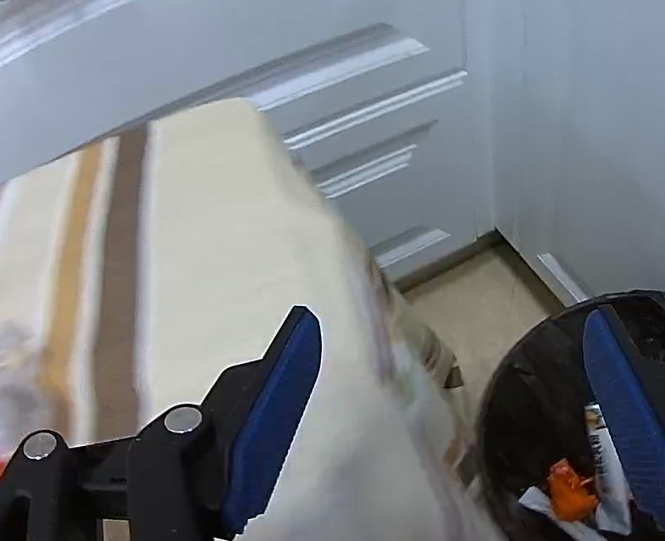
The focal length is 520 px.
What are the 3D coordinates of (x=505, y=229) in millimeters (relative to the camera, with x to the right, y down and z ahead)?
(273, -63, 794)

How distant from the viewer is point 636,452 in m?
0.07

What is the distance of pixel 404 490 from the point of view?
170mm

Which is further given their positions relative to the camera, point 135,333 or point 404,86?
point 404,86

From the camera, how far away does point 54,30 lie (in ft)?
1.28

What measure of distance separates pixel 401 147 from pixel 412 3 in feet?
0.61

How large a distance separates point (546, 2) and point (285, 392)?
48.0 cm

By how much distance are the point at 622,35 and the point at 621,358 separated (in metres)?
0.38

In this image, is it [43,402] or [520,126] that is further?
[520,126]

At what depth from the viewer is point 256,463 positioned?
0.09m

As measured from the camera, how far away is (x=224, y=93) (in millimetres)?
503

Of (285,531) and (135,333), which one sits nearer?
(285,531)

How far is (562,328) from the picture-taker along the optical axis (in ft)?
1.39

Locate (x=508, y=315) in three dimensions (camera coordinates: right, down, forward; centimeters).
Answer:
(28.8, 7.8, 83.2)

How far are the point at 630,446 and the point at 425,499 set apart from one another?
11.0 centimetres

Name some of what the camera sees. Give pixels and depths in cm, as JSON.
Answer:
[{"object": "striped tablecloth", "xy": [182, 233], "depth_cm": 25.9}, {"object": "black-lined trash bin", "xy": [537, 402], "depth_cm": 42.7}, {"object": "orange scrap", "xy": [572, 489], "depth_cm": 41.3}]

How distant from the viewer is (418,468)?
185 mm

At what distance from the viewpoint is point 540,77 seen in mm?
503
